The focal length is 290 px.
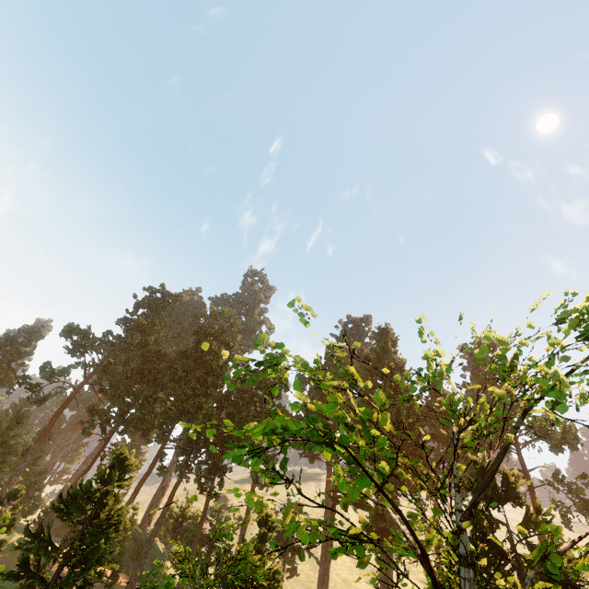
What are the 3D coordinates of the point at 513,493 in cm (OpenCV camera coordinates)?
(1181, 1072, 1585)

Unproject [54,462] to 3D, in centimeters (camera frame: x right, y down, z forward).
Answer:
(-4215, 2953, 5178)

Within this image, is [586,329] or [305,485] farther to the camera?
[305,485]

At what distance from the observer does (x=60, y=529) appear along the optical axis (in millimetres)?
43781

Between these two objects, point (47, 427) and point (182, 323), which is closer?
point (47, 427)

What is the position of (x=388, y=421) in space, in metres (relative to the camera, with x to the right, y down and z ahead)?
(1.83, 2.46, 5.71)

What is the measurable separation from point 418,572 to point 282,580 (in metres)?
23.7

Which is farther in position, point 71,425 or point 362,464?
point 71,425

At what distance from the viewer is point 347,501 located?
20.7ft

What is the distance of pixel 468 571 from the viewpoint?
247 inches

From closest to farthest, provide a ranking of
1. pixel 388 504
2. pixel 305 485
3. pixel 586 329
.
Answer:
pixel 586 329, pixel 388 504, pixel 305 485

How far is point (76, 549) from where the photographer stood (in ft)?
44.1

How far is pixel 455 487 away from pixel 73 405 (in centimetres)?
8848

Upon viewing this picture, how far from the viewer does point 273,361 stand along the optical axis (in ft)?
20.5

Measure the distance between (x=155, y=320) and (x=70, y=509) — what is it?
119ft

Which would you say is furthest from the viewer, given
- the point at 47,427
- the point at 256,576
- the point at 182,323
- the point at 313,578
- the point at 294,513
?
the point at 182,323

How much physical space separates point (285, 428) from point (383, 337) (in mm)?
42661

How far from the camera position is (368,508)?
100 ft

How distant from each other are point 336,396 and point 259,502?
355 centimetres

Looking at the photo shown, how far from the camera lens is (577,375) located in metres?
5.61

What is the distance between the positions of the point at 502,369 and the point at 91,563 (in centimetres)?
1837

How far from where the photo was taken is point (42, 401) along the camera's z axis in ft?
121

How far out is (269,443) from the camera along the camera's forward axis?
5645 mm
